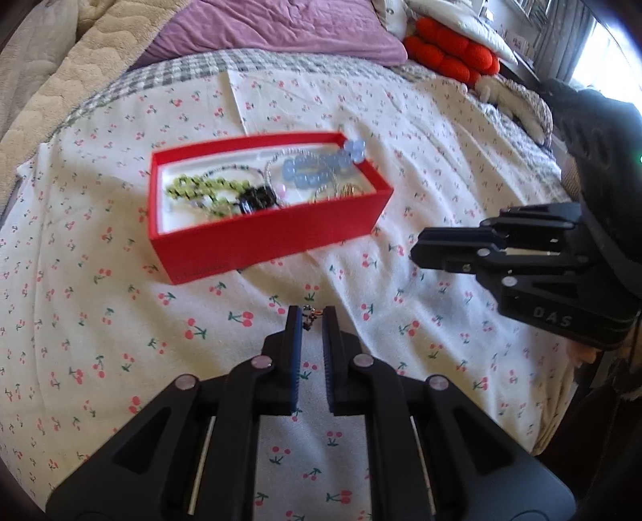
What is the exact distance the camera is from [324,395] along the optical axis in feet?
0.486

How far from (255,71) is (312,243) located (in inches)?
11.99

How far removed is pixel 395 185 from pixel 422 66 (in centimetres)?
76.5

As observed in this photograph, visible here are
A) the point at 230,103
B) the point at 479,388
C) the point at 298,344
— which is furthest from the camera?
the point at 230,103

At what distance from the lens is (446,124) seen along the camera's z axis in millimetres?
406

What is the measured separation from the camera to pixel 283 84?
30.9cm

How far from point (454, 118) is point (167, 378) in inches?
25.57

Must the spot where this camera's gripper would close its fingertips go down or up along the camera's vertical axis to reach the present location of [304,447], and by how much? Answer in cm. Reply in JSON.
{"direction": "down", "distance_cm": 9.2}

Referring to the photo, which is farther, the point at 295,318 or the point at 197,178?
the point at 197,178

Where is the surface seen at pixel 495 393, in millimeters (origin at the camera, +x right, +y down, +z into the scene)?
(173, 131, 152)

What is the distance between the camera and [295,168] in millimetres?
201

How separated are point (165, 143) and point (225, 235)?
7.64 inches

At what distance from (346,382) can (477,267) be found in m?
0.094

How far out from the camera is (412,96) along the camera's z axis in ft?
1.328

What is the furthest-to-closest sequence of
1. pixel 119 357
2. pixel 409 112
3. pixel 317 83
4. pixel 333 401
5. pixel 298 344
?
pixel 409 112
pixel 317 83
pixel 119 357
pixel 298 344
pixel 333 401

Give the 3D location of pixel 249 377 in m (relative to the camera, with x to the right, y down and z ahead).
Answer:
(-0.020, 0.040, 0.071)

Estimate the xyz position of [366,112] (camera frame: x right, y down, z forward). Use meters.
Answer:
(0.090, -0.224, 0.343)

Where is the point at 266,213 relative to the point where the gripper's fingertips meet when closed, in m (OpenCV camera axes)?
(-0.026, -0.058, 0.016)

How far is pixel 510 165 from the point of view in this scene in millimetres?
375

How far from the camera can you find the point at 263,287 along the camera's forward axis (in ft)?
0.596

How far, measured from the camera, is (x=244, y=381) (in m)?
0.069

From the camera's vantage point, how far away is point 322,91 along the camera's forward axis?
34.1 centimetres

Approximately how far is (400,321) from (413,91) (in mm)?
498

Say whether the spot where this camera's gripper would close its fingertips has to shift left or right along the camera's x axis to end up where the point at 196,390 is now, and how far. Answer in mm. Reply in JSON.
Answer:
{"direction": "left", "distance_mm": 36}

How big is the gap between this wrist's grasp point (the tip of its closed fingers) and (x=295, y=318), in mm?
24

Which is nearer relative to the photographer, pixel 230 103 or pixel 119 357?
pixel 119 357

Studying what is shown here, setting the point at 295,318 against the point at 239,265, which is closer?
the point at 295,318
